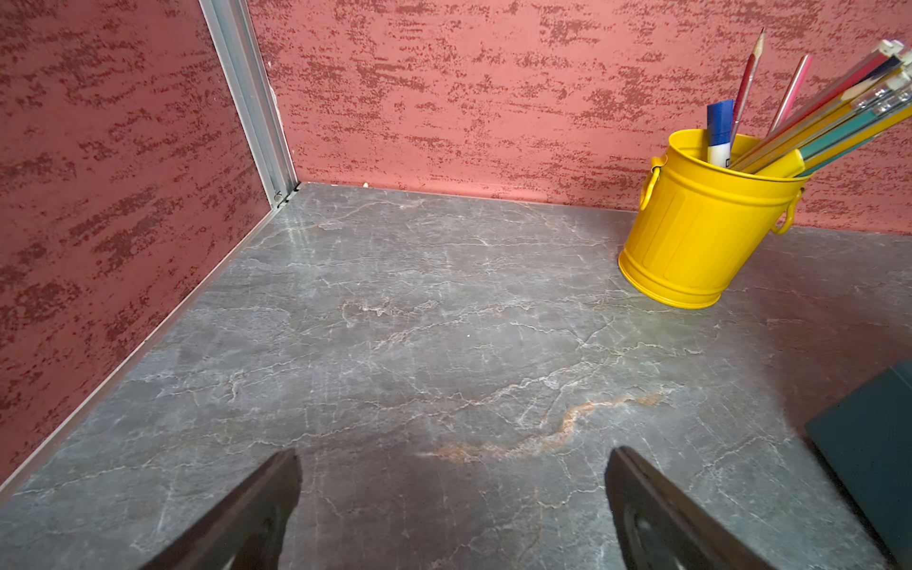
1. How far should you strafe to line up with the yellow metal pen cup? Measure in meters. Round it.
Right: 0.19 metres
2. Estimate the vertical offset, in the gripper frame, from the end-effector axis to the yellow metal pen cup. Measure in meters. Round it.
Up: 0.03 metres
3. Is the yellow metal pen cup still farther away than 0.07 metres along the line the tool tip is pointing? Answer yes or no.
Yes
